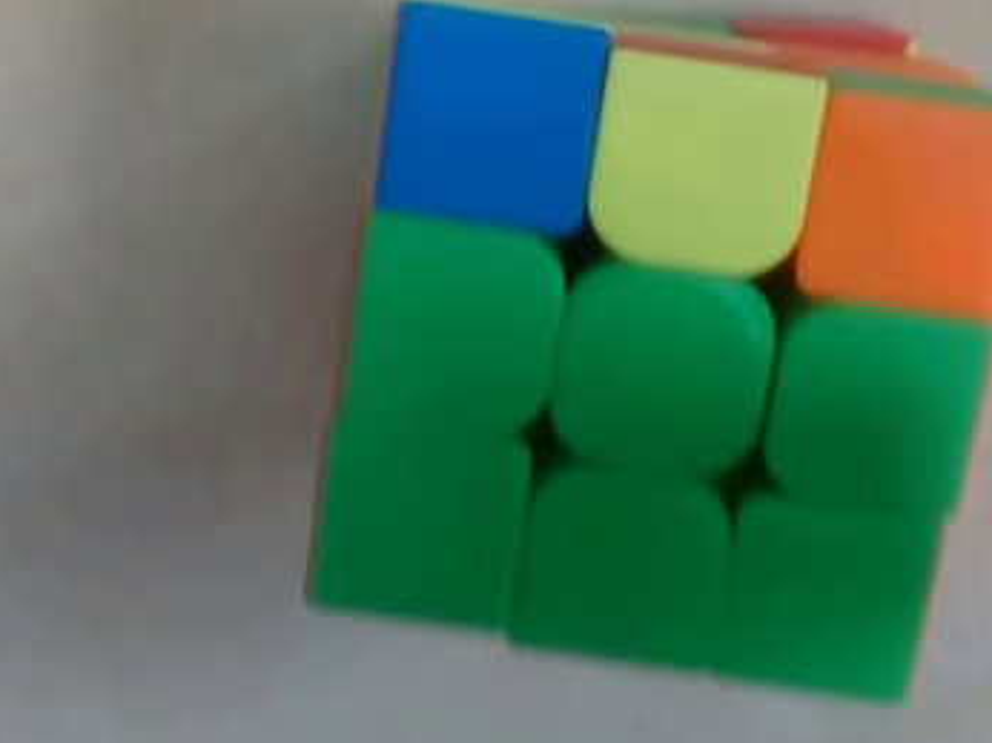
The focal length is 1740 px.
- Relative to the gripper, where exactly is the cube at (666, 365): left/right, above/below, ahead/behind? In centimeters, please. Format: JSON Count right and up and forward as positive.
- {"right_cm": 0.6, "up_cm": 1.4, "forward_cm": 2.5}
